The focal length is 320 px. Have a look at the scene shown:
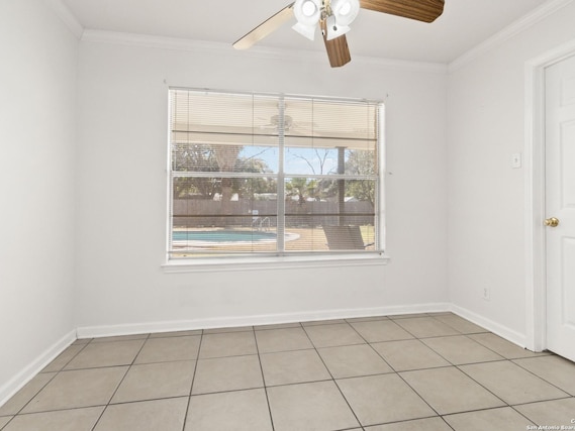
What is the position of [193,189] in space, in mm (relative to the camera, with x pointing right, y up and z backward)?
(-886, 247, -3031)

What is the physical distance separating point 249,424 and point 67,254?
6.59ft

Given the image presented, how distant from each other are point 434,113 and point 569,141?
132 cm

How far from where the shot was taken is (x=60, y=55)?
2.47 metres

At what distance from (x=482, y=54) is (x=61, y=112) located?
12.0ft

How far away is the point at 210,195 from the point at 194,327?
48.4 inches

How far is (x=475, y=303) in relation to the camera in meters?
3.08

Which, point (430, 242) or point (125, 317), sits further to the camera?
point (430, 242)

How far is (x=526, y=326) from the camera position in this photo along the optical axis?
8.29ft

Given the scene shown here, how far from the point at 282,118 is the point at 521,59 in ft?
6.74

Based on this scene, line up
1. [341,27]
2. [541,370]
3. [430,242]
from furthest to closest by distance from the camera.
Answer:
1. [430,242]
2. [541,370]
3. [341,27]

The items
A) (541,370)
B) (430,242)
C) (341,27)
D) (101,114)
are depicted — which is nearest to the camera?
(341,27)

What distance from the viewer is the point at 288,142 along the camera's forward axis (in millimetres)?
3194

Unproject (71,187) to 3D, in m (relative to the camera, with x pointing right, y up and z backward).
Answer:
(-1.78, 0.23, -2.66)

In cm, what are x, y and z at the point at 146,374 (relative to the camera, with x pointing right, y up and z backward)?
(-94, -107, -215)

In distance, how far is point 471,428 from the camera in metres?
1.61

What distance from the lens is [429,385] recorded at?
2002mm

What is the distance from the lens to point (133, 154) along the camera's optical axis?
2841 mm

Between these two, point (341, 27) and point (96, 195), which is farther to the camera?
point (96, 195)

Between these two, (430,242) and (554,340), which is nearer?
(554,340)

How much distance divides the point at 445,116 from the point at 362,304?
85.6 inches

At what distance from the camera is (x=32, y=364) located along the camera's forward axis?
84.3 inches

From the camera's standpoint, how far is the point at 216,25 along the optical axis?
2.66 meters
